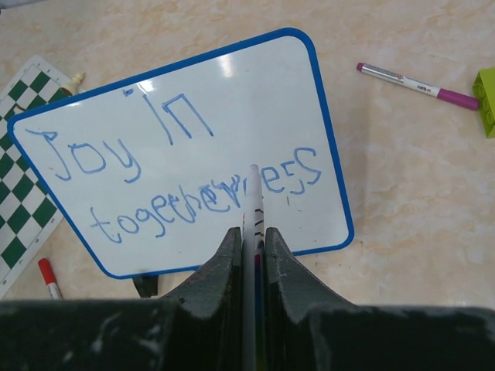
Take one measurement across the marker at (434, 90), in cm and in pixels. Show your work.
Real size ≈ 14.0 cm
Edge pixels: (357, 65), (478, 105)
Size in pixels = √((478 - 357)² + (105 - 65)²) = 127 px
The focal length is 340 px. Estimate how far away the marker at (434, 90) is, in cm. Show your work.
Distance from the camera = focal length · real size / size in pixels = 340 · 14.0 / 127 = 37.5 cm
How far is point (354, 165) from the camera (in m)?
0.379
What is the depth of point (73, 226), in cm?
37.0
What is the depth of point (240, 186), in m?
0.315
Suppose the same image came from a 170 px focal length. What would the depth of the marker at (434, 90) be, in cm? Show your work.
Distance from the camera = focal length · real size / size in pixels = 170 · 14.0 / 127 = 18.7 cm
